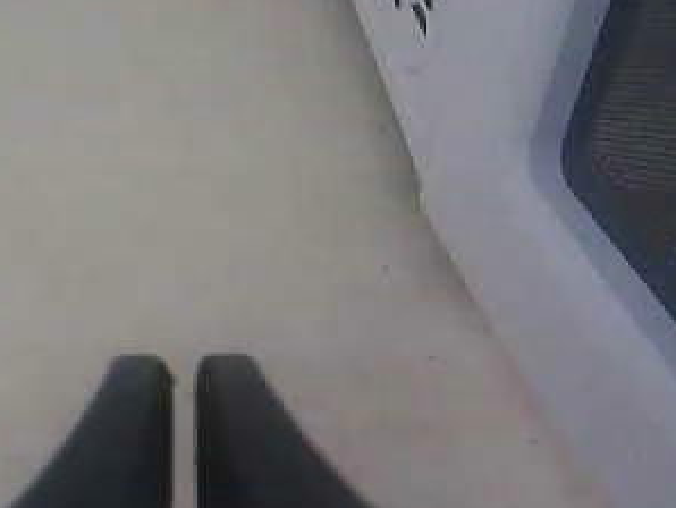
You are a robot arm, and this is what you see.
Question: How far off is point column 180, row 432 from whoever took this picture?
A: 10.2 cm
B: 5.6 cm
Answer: A

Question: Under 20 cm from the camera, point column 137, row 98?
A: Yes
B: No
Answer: B

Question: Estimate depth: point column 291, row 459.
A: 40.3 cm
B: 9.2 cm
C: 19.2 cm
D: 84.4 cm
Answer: B

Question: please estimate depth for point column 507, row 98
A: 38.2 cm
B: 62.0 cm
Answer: A

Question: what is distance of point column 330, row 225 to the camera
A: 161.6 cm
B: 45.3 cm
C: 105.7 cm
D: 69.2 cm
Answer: B

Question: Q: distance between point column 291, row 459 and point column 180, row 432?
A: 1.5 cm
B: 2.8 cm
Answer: A

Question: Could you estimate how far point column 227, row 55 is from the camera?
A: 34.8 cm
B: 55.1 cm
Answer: B

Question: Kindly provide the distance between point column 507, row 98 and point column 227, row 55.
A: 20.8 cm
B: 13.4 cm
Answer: A

